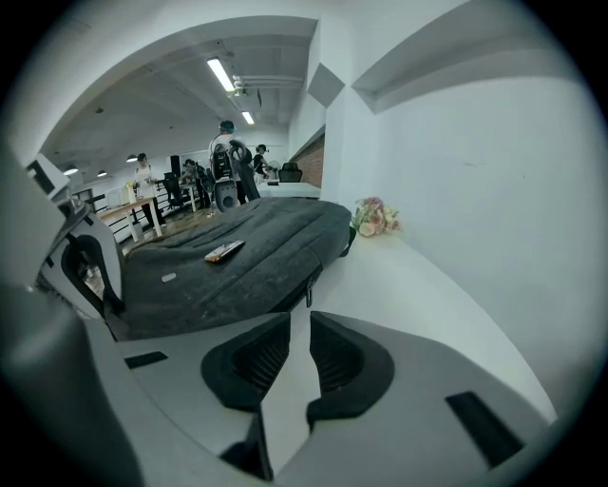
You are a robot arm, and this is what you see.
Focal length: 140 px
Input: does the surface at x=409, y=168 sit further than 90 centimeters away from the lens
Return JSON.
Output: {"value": false}
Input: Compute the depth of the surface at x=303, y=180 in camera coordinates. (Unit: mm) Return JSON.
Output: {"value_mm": 2811}
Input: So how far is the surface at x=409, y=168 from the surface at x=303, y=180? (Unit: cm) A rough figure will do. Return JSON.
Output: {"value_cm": 256}
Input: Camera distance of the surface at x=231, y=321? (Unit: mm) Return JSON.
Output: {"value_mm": 108}
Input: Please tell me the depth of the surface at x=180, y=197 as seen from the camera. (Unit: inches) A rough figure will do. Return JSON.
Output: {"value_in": 109}
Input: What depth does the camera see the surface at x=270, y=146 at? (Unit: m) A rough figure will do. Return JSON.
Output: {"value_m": 4.06}
